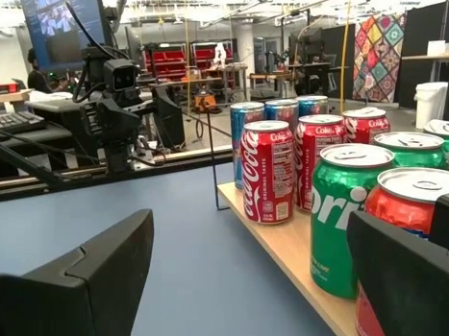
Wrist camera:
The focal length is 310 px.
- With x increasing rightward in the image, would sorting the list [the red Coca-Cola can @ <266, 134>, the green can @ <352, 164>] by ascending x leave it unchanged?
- Yes.
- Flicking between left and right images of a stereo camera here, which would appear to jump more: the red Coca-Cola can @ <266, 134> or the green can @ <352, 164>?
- The green can.
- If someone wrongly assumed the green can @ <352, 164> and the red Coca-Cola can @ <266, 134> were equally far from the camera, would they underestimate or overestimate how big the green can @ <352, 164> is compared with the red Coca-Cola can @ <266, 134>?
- Overestimate.
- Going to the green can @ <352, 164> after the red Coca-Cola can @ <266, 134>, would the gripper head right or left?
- Right.
